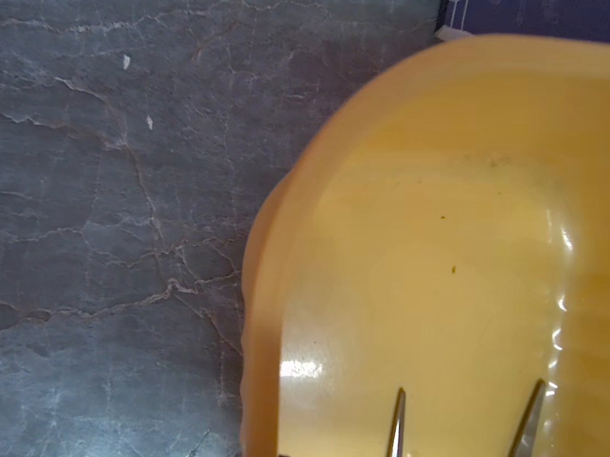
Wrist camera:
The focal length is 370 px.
Would you say pixel (x=134, y=10) or pixel (x=264, y=404) is farther from the camera? pixel (x=134, y=10)
What's the range from the camera to pixel (x=99, y=265)? In m, please. 0.159 meters
I wonder if pixel (x=590, y=260) is further away from the camera than pixel (x=42, y=333). yes
Let me know the depth of pixel (x=175, y=267). In m, please. 0.167 meters
Is the separation between pixel (x=199, y=344) and the camera under 0.07 meters? no
